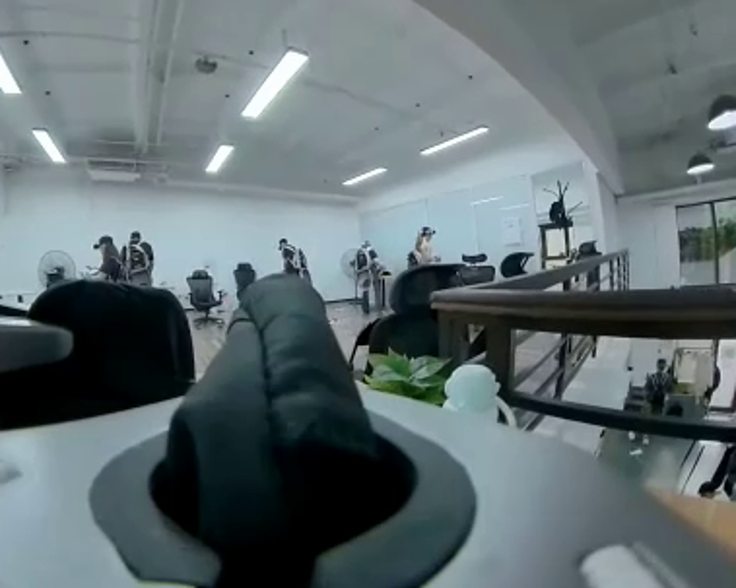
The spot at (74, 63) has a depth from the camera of 152cm.
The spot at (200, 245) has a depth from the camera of 511cm.
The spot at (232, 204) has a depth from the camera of 532cm.
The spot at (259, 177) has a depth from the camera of 547cm.
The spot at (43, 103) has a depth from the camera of 182cm.
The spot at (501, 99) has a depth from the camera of 444cm.
